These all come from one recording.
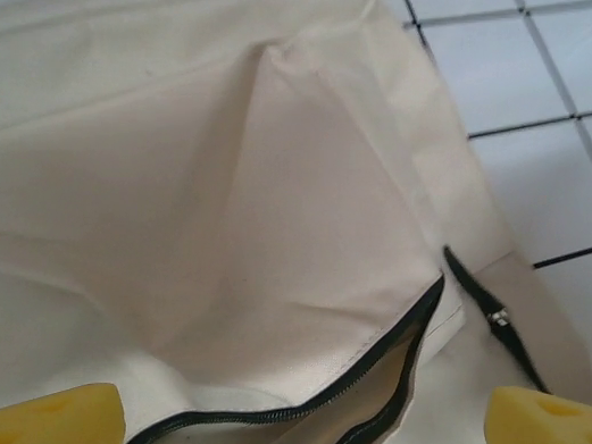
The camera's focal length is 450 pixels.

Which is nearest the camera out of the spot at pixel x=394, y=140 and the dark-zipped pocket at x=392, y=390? The dark-zipped pocket at x=392, y=390 is nearer.
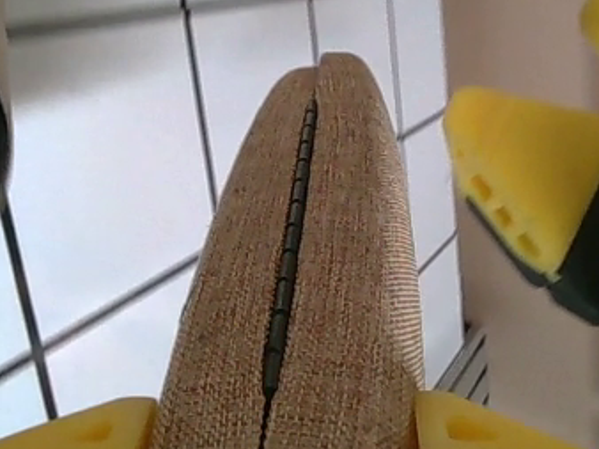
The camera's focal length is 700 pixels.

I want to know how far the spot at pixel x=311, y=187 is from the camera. The camera is 10.2 cm from the spot at pixel x=311, y=187.
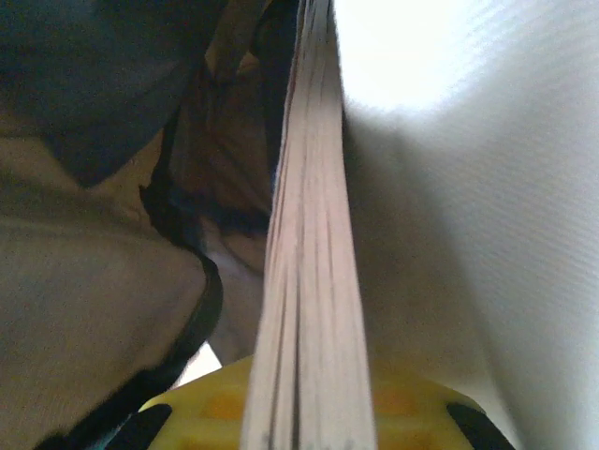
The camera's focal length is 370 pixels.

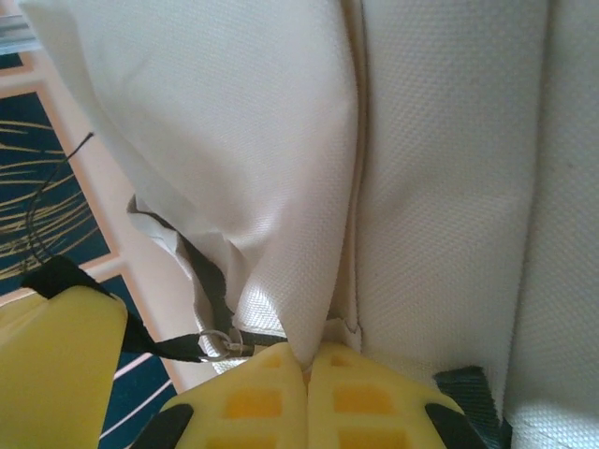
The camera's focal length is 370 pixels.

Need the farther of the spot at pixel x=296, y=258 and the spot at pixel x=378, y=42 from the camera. That would be the spot at pixel x=296, y=258.
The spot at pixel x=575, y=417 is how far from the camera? Roughly 7.1 cm.
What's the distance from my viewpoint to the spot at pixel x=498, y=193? Around 6.5 cm.
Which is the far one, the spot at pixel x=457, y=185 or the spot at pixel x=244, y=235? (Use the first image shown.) The spot at pixel x=457, y=185.
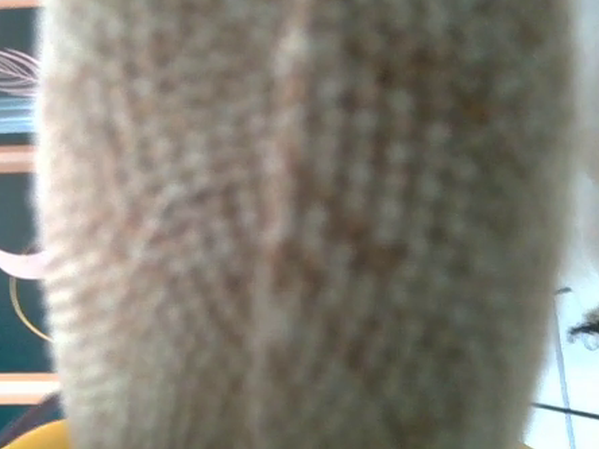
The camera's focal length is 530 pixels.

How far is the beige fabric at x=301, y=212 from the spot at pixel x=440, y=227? It comes to 1.3 cm.
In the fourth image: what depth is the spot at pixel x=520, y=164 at Depth: 6.2 cm.
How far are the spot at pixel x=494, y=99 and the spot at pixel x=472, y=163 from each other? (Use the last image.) Around 0.6 cm, point to point.
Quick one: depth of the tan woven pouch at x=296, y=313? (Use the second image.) Looks like 8.7 cm.
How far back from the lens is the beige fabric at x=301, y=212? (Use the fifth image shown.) That's 5.2 cm.
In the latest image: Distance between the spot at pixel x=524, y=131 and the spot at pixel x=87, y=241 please roughly 4.5 cm
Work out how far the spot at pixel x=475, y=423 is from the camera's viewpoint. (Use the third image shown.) Close to 5.7 cm.
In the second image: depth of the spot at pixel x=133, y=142 Depth: 25.4 cm.
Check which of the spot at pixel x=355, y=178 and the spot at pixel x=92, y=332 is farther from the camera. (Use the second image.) That's the spot at pixel x=92, y=332.
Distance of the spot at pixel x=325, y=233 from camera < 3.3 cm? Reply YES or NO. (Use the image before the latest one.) NO
